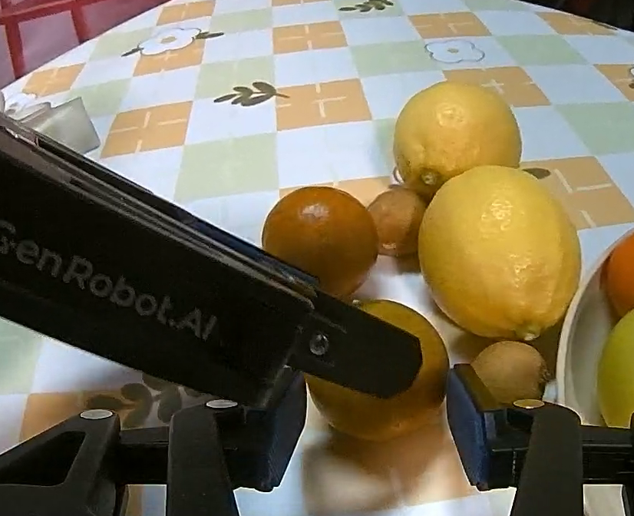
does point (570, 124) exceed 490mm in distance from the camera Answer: Nope.
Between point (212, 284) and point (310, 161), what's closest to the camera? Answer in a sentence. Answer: The nearer one is point (212, 284).
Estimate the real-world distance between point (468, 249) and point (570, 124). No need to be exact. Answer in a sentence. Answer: It comes to 166mm.
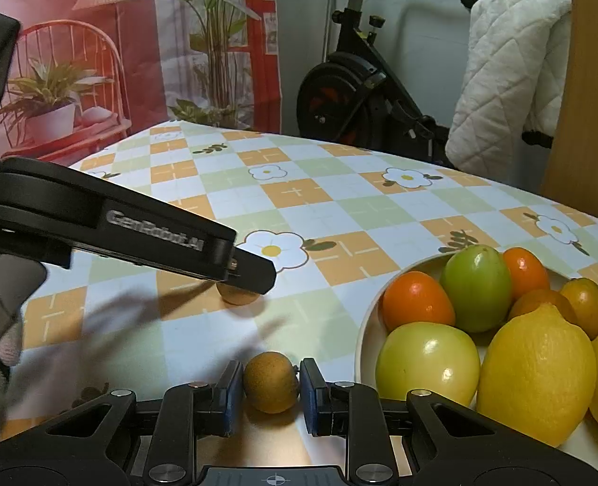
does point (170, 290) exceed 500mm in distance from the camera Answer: Nope.
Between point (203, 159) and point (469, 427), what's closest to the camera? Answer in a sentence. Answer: The nearer one is point (469, 427).
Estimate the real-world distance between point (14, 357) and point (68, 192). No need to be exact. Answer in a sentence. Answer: It comes to 96mm.
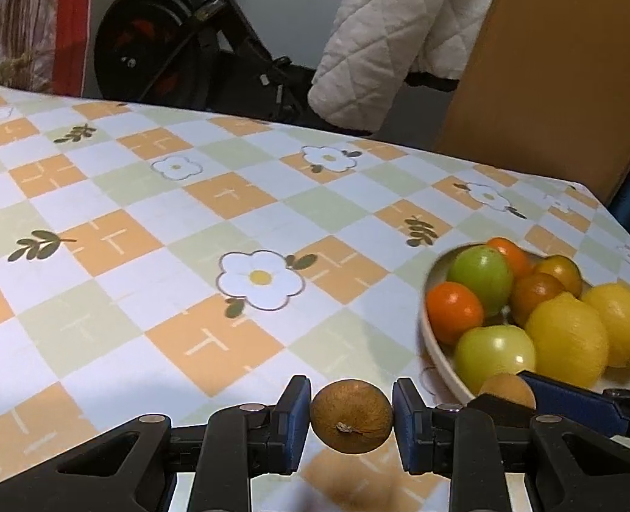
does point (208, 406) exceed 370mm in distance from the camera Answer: Nope.
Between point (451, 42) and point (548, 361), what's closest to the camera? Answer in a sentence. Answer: The nearer one is point (548, 361).
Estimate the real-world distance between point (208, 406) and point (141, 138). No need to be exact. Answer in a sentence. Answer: It comes to 290mm.
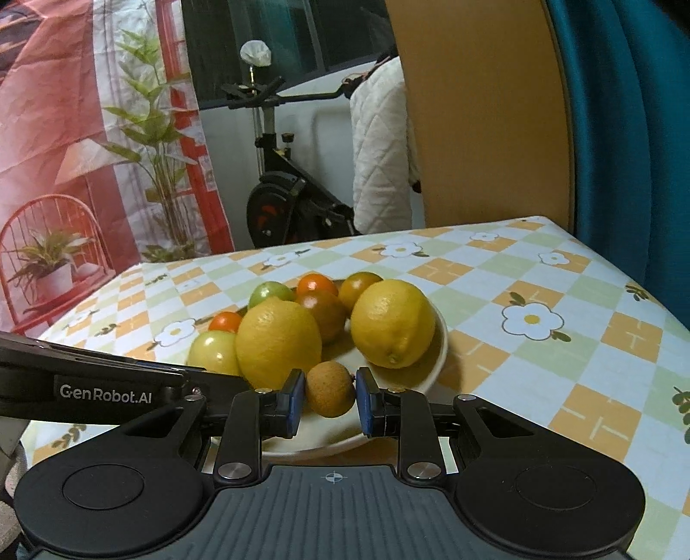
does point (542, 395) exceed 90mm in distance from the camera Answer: Yep.
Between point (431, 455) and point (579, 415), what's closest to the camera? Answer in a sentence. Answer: The nearer one is point (431, 455).
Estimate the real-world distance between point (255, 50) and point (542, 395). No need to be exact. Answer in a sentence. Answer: It comes to 1890mm.
